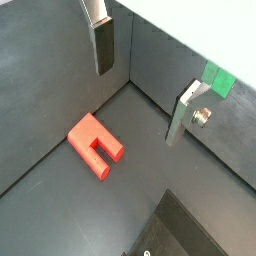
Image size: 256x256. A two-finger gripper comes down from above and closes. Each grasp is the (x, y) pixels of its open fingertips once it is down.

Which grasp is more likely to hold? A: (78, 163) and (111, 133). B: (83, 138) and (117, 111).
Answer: A

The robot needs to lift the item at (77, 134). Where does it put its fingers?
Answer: [[79, 165], [109, 130]]

